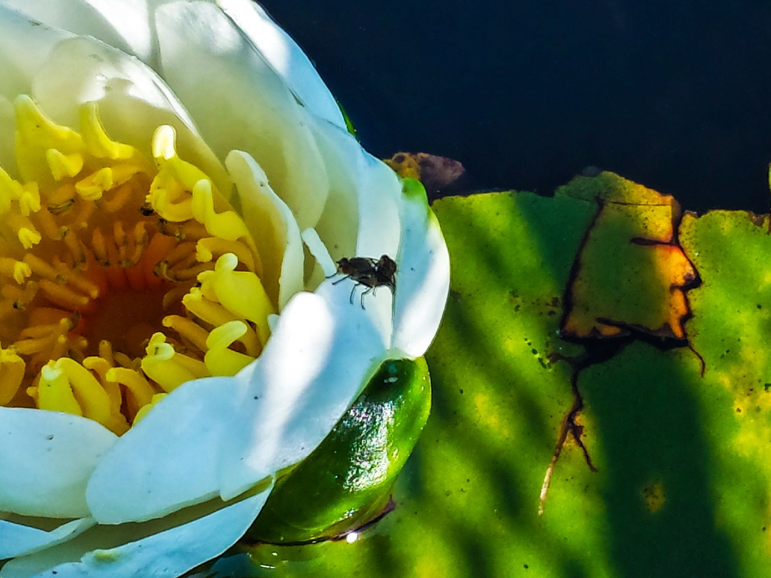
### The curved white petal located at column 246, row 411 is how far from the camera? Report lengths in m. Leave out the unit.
0.100

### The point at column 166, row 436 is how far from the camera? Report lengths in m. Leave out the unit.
0.097

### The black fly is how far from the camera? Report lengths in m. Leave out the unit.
0.109

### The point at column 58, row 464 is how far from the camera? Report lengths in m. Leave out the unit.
0.101

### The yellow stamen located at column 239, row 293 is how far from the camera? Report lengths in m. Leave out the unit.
0.112

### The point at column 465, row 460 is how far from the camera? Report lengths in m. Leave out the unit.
0.162

